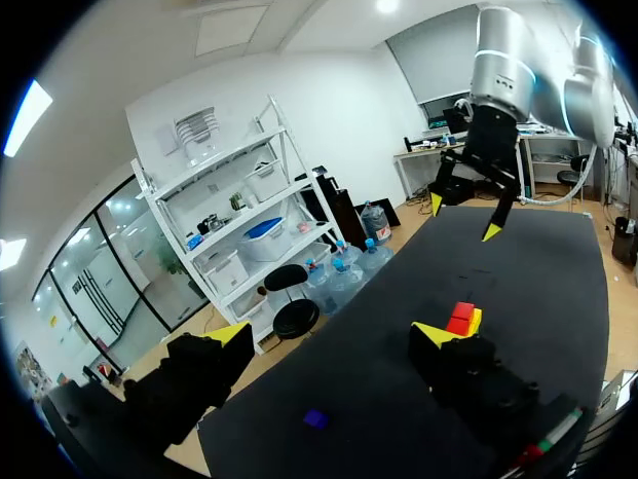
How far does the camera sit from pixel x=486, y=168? 0.20 metres
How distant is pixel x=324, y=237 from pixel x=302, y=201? 0.42 metres
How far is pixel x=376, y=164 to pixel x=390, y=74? 1.57 metres
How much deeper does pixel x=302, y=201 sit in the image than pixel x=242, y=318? 0.65 metres
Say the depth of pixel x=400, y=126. 2.62 metres
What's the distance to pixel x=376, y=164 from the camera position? 2.54 metres
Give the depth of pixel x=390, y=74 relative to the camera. 2.40 metres
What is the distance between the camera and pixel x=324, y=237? 2.11 metres
